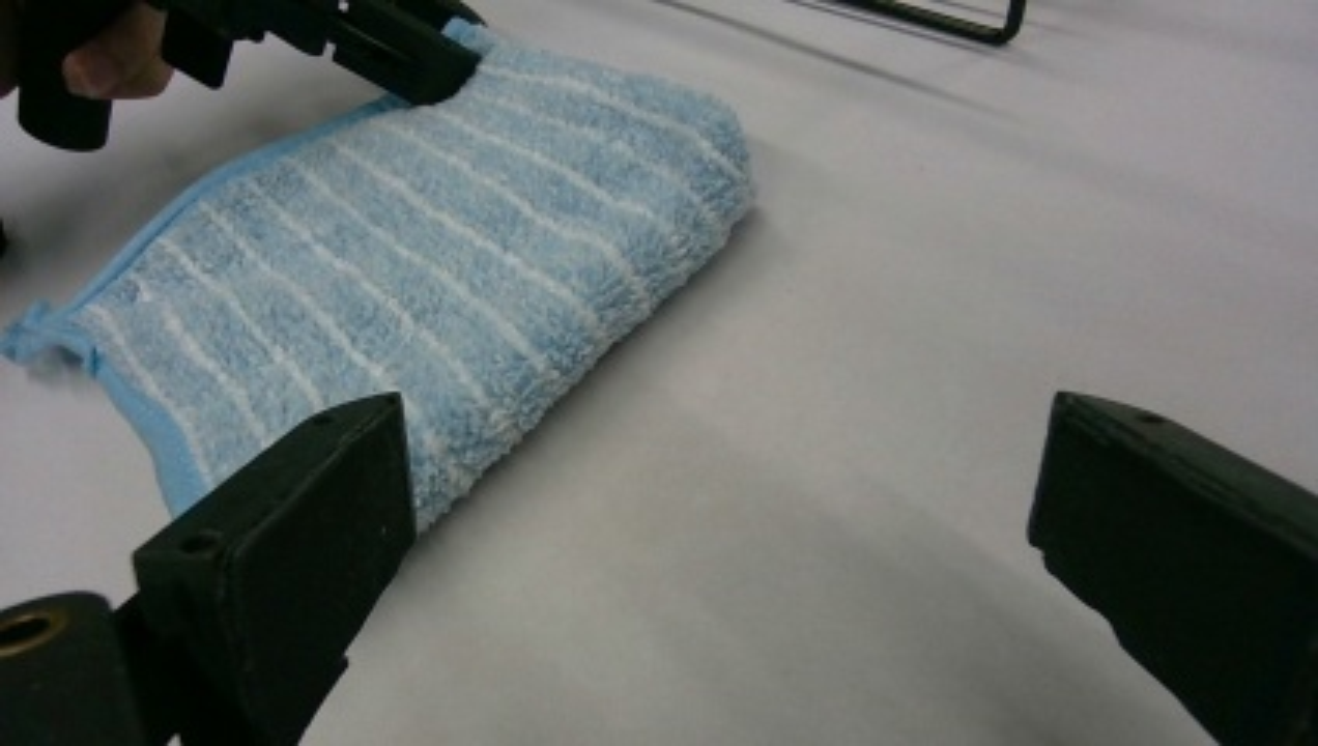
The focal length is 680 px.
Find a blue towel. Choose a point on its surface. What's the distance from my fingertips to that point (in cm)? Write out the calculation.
Where the fingertips would meet: pixel (711, 412), depth ≈ 11.2 cm
Blue towel: pixel (424, 256), depth ≈ 17.2 cm
Ahead = object depth - fingertip depth = 17.2 - 11.2 = 6.0 cm
Right of the fingertips ≈ -6.8 cm
Down from the fingertips ≈ -3.6 cm
Distance = √(ahead² + right² + down²) = √(6.0² + (-6.8)² + (-3.6)²) = 9.8 cm
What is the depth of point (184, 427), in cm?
15.8
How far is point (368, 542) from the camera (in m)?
0.080
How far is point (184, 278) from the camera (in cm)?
19.0
